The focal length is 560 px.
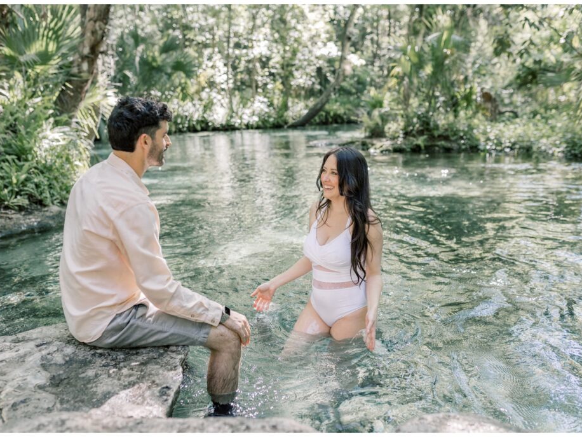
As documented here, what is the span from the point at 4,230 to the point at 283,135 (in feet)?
60.8

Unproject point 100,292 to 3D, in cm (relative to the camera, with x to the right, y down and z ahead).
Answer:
(-104, 41, 307)

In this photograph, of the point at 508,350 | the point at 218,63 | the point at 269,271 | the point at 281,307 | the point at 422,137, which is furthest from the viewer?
the point at 218,63

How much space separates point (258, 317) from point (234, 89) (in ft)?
103

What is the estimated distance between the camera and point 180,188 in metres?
11.9

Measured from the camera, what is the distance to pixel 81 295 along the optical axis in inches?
121

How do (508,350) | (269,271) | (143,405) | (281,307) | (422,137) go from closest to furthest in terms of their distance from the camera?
1. (143,405)
2. (508,350)
3. (281,307)
4. (269,271)
5. (422,137)

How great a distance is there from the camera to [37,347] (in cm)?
329

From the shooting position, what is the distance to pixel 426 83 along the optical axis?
1830cm

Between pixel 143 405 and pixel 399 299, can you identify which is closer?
pixel 143 405

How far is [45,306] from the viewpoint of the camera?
5.29m

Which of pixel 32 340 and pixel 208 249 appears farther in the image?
pixel 208 249

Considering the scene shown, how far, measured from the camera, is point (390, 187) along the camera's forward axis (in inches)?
454

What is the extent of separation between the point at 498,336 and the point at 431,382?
1056 mm

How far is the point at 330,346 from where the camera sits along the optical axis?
4070 millimetres

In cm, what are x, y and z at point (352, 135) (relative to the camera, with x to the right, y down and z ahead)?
(249, -339, 2300)

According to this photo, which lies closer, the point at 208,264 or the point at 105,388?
the point at 105,388

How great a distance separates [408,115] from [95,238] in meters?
16.6

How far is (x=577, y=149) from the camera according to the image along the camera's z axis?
15135 millimetres

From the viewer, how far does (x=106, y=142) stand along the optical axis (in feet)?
72.3

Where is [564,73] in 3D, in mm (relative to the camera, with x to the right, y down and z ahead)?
(6248, -3311, 13020)

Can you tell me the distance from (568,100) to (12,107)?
660 inches

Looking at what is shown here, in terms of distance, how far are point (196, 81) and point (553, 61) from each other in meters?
18.3
